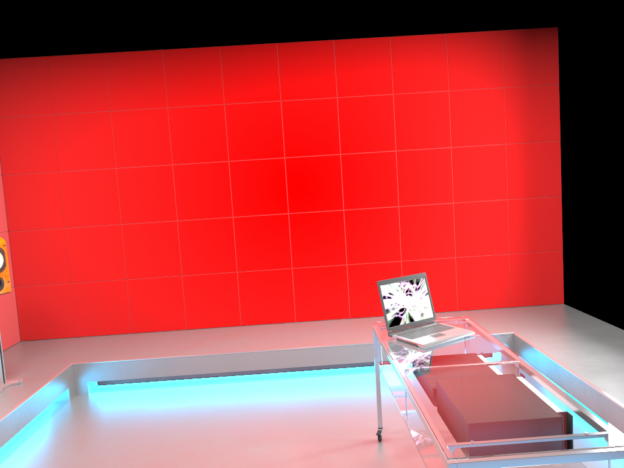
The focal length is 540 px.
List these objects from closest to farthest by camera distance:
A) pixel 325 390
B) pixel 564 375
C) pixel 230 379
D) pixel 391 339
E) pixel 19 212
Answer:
pixel 391 339, pixel 564 375, pixel 325 390, pixel 230 379, pixel 19 212

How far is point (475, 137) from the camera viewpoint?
15.9ft

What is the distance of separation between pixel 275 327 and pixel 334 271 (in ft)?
2.40

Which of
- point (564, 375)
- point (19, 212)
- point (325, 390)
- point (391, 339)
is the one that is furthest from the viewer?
point (19, 212)

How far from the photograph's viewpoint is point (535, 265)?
4.97m

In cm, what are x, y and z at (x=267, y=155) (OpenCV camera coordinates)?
(-40, -70, 482)

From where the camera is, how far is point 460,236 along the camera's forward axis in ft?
16.2

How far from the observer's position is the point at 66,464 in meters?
3.07

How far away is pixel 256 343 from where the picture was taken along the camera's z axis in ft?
14.3

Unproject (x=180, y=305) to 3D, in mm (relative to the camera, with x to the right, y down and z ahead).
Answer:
(-1199, 651, 4912)

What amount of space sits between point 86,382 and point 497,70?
4.31 meters

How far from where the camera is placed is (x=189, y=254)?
4874 mm

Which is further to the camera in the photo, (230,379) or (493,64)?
(493,64)

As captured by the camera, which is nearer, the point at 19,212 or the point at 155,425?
the point at 155,425

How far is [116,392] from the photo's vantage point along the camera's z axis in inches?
163

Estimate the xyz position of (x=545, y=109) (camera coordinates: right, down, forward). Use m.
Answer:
(2.10, -1.12, 4.85)

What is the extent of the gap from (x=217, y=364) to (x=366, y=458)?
5.28ft

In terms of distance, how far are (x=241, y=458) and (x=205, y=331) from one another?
6.41 feet

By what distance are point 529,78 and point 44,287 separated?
15.5 feet

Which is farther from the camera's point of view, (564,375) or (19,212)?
(19,212)

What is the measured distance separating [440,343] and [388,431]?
0.93m

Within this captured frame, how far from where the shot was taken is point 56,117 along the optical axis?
15.5 feet

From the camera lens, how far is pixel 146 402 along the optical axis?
3.92m
